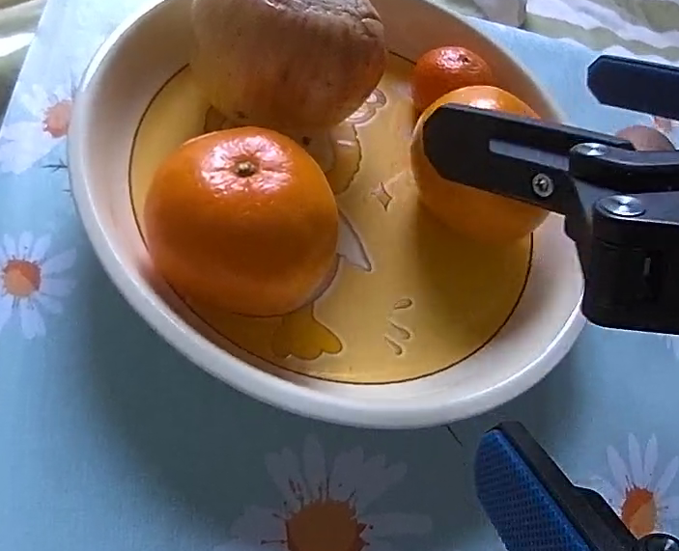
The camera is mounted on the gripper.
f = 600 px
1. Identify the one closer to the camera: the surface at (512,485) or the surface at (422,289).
The surface at (512,485).
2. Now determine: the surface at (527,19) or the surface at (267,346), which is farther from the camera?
The surface at (527,19).
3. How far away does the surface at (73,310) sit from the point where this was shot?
7.0 inches.
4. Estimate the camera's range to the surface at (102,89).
7.2 inches.
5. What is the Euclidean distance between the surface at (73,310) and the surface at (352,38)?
4.9 inches.
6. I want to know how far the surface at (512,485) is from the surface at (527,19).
27.6 inches.
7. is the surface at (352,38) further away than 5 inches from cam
Yep.
